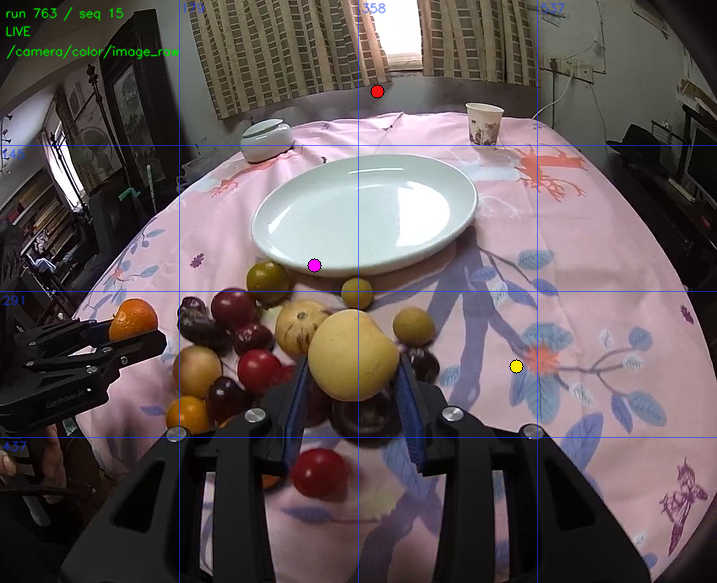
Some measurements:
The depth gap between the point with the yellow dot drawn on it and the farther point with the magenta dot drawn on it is 0.061 metres.
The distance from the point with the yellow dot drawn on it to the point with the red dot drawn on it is 1.254 metres.
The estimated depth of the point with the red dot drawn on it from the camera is 0.983 metres.
